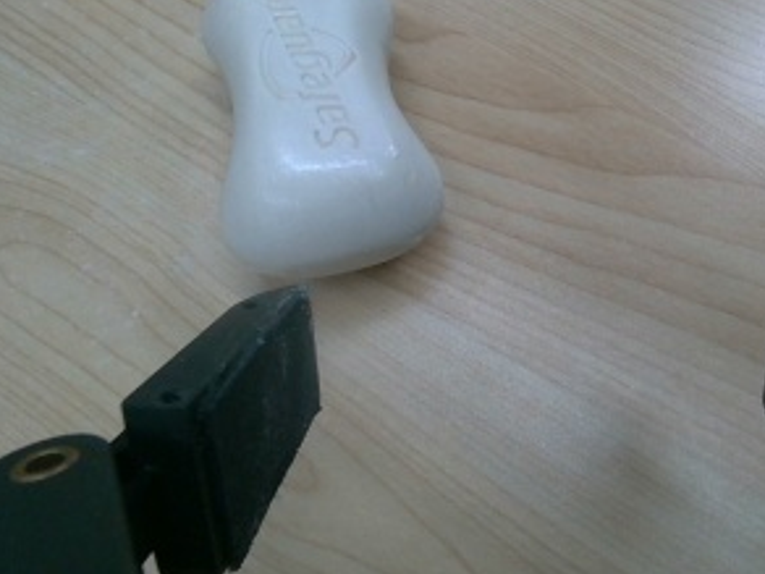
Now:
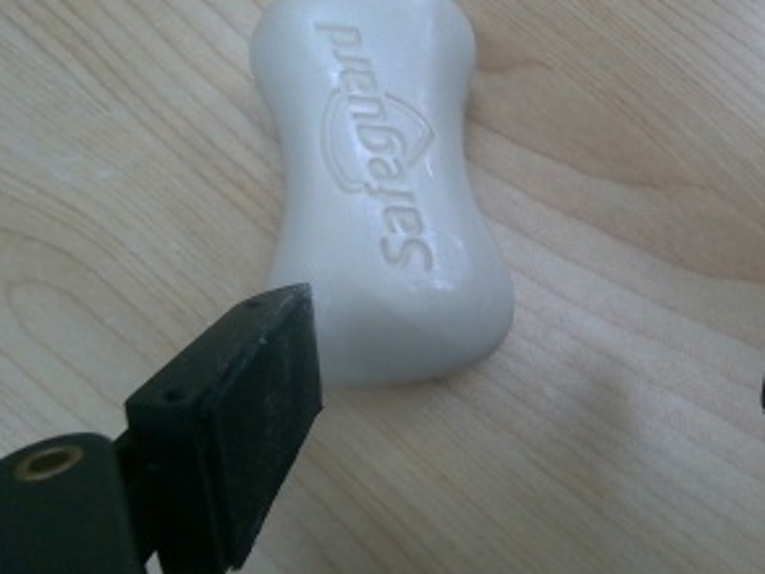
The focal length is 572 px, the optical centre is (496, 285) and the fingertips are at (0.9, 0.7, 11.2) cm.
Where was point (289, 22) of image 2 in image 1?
out of view
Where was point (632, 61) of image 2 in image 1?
[535, 22]
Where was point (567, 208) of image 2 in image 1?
[491, 135]
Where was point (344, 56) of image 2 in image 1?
[275, 7]
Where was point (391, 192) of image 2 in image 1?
[321, 96]
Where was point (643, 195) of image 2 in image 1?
[557, 118]
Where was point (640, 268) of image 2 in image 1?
[564, 175]
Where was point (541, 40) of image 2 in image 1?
[454, 15]
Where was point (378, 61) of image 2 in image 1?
[304, 8]
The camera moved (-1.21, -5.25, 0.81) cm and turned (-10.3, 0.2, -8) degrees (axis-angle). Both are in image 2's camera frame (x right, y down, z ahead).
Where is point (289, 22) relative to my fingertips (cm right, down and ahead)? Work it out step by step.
Same point in image 1: out of view, so can't triangulate
Depth by eye ≈ 12.0 cm
Right of the camera = (x - centre x) · depth / focal length = (289 - 496) · 12.0 / 572 = -4.3 cm
Down from the camera = (y - centre y) · depth / focal length = (22 - 285) · 12.0 / 572 = -5.5 cm
From the fingertips = (right, down, depth) - fingertips = (-4.3, -5.5, 12.0) - (0.9, 0.7, 11.2) = (-5.2, -6.2, 0.8) cm
Between the fingers? no
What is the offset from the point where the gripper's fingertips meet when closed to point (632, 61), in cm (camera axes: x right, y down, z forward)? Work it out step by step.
Same point in image 1: (535, 22)
Lens distortion: small
Without the rotation = (535, 22) rotated by (10.3, -0.2, 8) degrees = (585, -106)
Disparity in y = -106 - 61 = -167 px
Pixels from centre = -106 - 285 = -391 px
Depth = (focal length · move down - pixels from centre · move ahead) / disparity = (572 · (-5.25) - (-391) · 0.81) / (-167) = (-3003 - (-316.71)) / (-167) = -2686.29 / (-167) = 16.1 cm
Right of the camera = (x - centre x) · depth / focal length = (632 - 496) · 16.1 / 572 = 3.8 cm
Down from the camera = (y - centre y) · depth / focal length = (61 - 285) · 16.1 / 572 = -6.3 cm
From the fingertips = (right, down, depth) - fingertips = (3.8, -6.3, 16.1) - (0.9, 0.7, 11.2) = (2.9, -7.0, 4.9) cm
Between the fingers? no
